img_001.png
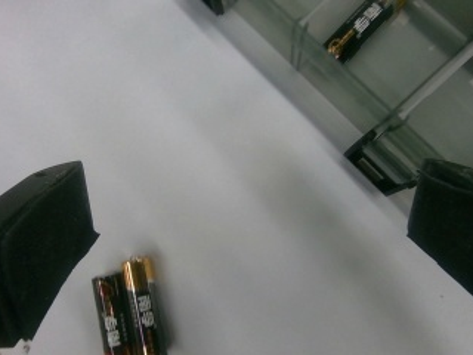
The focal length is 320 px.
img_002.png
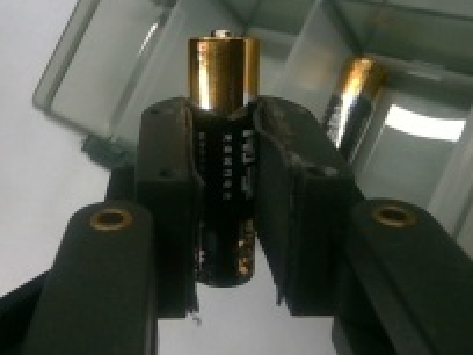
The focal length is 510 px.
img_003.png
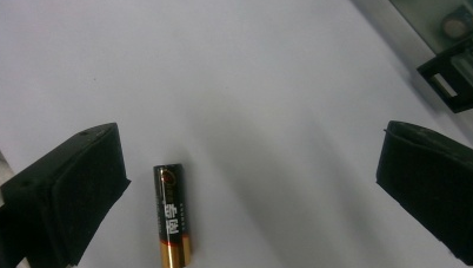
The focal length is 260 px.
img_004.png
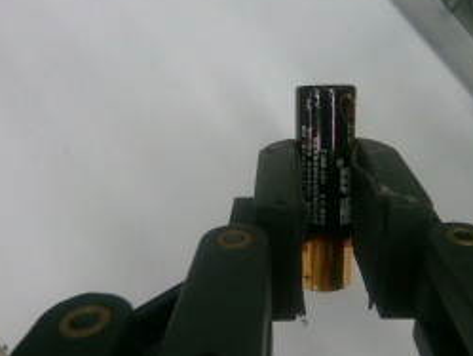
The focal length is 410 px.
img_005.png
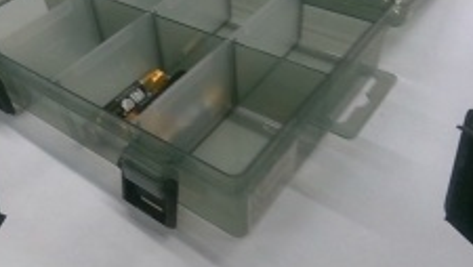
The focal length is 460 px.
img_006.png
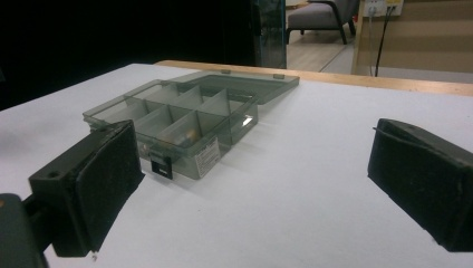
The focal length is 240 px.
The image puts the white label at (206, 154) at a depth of 0.239m.
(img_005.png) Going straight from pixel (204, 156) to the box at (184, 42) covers 0.058m.
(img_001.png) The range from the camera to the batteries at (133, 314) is 0.147m.
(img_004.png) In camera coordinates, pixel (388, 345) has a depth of 0.143m.
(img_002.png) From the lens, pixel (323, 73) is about 0.157m away.
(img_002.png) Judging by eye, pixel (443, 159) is 0.158m from the camera.
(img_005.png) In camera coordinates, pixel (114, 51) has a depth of 0.213m.
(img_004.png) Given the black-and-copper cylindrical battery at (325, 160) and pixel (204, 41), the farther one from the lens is pixel (204, 41).
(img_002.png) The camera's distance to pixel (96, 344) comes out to 0.051m.
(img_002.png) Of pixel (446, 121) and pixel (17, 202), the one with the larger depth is pixel (17, 202).
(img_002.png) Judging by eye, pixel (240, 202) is 0.104m from the camera.
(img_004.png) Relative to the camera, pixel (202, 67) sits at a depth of 0.162m.
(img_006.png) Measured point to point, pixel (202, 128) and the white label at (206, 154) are 0.063m apart.
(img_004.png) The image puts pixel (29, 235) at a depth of 0.176m.
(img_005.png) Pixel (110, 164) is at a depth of 0.211m.
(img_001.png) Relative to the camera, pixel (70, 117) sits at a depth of 0.171m.
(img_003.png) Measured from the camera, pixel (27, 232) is 0.055m away.
